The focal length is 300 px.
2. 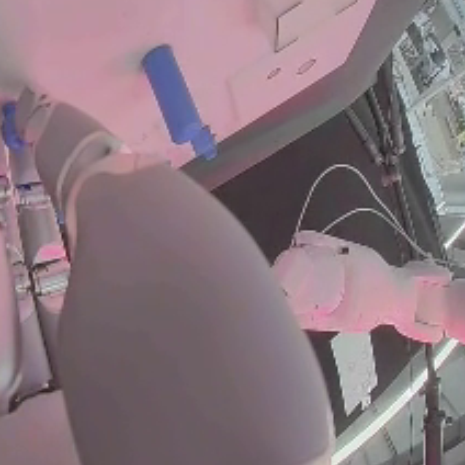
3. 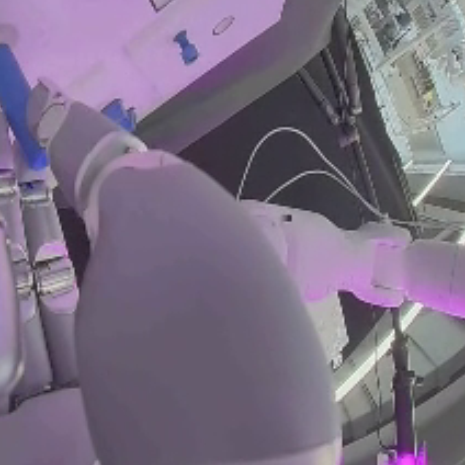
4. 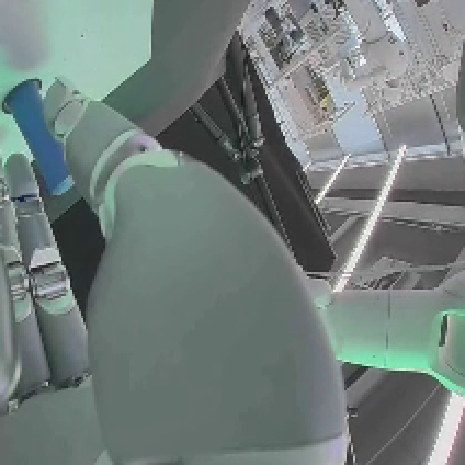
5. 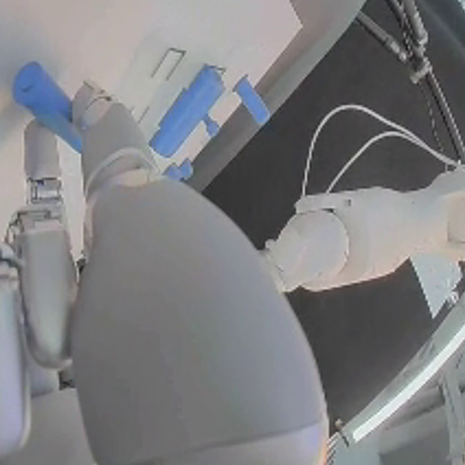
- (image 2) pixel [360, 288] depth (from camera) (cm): 43.0
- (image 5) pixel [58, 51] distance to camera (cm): 9.4
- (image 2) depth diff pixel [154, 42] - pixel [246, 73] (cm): -9.4
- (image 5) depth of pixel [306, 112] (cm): 79.5
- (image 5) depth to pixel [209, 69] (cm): 17.5
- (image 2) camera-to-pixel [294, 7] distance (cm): 14.8
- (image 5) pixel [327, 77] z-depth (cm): 75.1
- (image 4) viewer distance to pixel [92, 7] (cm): 10.4
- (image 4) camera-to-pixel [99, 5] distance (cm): 10.7
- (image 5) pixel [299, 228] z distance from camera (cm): 41.9
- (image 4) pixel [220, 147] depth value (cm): 69.4
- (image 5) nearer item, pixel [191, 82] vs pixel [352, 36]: pixel [191, 82]
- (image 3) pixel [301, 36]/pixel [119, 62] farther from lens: pixel [301, 36]
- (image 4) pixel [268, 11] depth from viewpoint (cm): 316.6
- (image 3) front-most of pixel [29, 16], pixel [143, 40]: pixel [29, 16]
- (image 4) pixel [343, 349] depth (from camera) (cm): 45.1
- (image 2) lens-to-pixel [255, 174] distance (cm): 82.9
